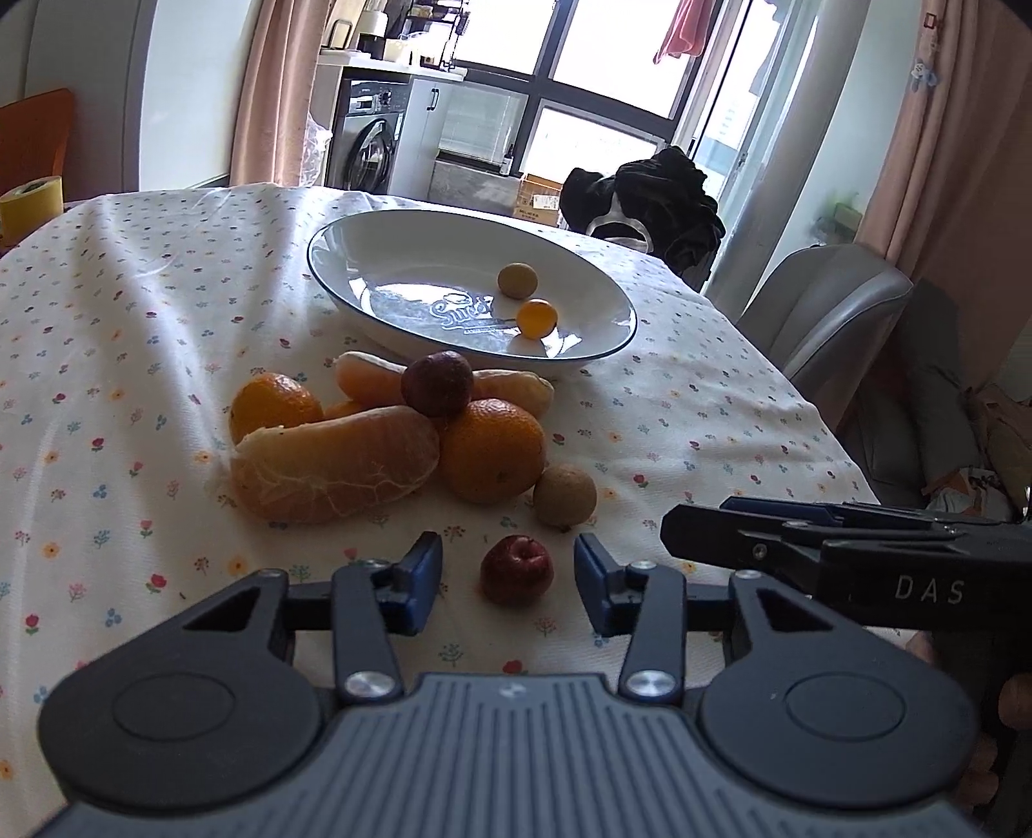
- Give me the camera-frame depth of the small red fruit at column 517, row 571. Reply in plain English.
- The small red fruit at column 517, row 571 sits 0.156 m from the camera.
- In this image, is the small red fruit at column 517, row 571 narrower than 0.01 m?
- no
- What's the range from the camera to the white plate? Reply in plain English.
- The white plate sits 0.314 m from the camera.
